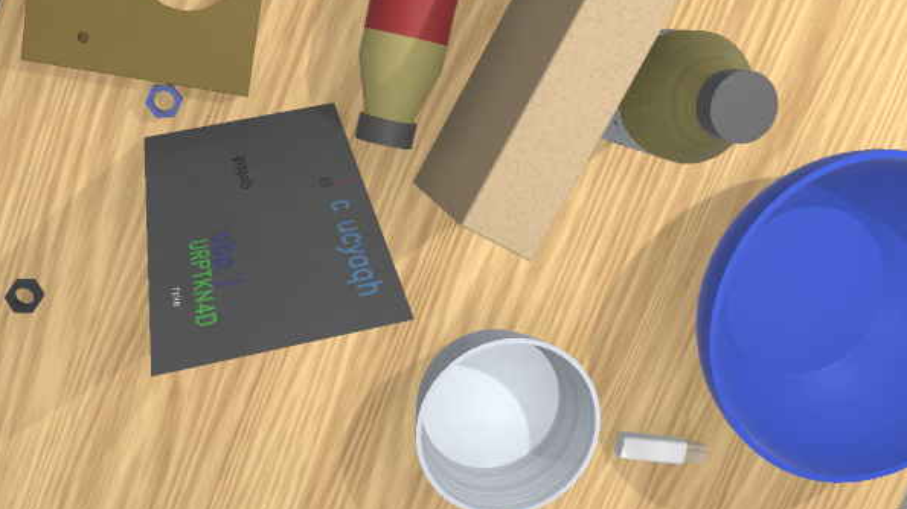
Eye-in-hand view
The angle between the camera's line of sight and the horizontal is 71 deg.
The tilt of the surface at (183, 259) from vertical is 22 deg.
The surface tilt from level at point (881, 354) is 42 deg.
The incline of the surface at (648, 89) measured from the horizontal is 61 deg.
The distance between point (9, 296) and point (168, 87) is 13.5 centimeters.
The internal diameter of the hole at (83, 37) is 0.5 centimeters.
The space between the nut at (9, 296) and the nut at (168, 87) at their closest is 10.6 centimeters.
